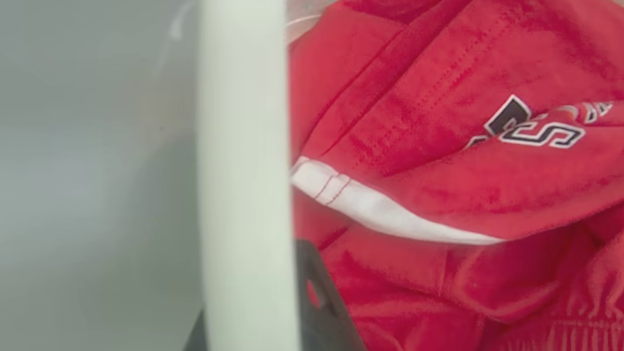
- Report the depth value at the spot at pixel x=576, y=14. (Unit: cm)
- Its depth is about 17.3 cm.
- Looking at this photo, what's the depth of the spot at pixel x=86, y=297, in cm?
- 19.3 cm, roughly.
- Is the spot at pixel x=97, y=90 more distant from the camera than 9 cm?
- Yes.
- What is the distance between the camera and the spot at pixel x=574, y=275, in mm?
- 162 mm, roughly.
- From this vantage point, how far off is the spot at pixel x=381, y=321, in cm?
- 18.0 cm, roughly.
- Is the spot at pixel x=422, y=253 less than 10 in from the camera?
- Yes.
